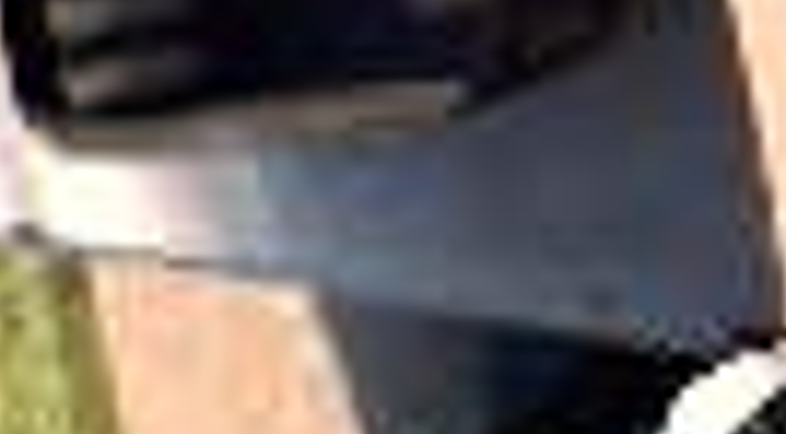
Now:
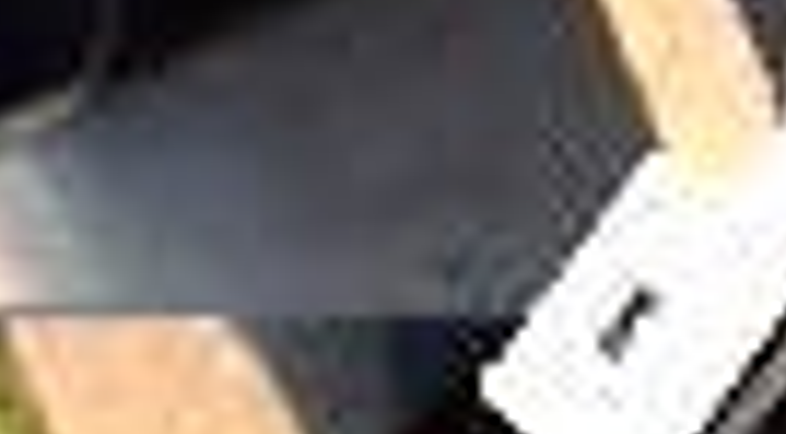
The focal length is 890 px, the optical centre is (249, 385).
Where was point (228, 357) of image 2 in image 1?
[306, 344]
